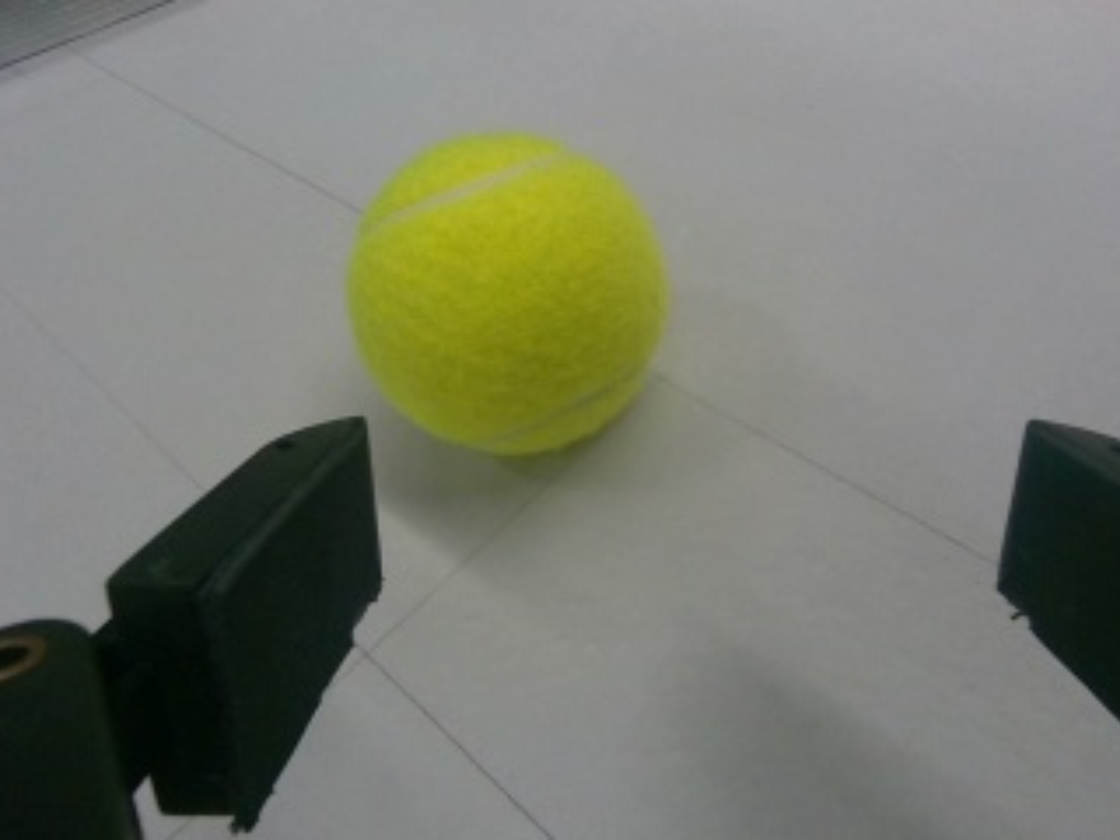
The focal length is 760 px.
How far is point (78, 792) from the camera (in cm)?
4.8
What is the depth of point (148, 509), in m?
0.176
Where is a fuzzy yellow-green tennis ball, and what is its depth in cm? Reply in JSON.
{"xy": [502, 274], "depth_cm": 13.3}
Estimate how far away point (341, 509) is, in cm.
8.4
